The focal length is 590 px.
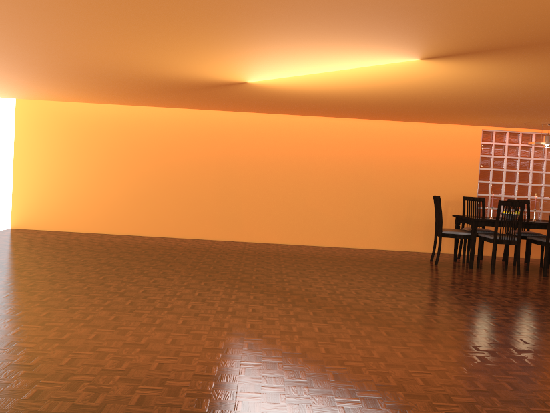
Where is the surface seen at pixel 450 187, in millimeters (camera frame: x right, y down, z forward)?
(2386, -260, 8090)

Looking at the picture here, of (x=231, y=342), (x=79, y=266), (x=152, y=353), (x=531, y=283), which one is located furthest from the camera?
(x=531, y=283)

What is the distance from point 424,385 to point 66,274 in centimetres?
328

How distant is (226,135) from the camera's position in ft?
26.3

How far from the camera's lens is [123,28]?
3333mm

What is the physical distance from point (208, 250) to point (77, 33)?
3.85 meters

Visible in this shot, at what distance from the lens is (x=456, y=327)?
3934mm

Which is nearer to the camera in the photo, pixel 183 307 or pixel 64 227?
pixel 183 307

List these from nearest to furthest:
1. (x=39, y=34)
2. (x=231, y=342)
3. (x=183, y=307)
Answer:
(x=231, y=342) → (x=39, y=34) → (x=183, y=307)

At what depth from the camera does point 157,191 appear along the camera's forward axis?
803 cm

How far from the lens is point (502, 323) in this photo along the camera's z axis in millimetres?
4132

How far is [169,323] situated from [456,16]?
2.33 metres

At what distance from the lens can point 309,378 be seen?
2.77m

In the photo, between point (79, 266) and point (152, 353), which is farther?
point (79, 266)

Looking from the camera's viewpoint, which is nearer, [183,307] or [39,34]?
[39,34]

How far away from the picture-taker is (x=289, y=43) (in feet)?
11.5

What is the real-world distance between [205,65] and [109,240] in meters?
3.66

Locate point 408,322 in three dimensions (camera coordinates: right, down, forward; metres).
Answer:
(0.90, 0.78, 4.00)

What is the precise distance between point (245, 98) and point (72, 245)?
102 inches

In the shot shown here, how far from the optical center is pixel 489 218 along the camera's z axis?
22.8ft

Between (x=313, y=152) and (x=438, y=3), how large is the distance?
18.0 ft

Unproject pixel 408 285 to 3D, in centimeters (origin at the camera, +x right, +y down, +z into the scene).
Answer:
(122, 72, 546)

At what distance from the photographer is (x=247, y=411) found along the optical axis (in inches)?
92.2
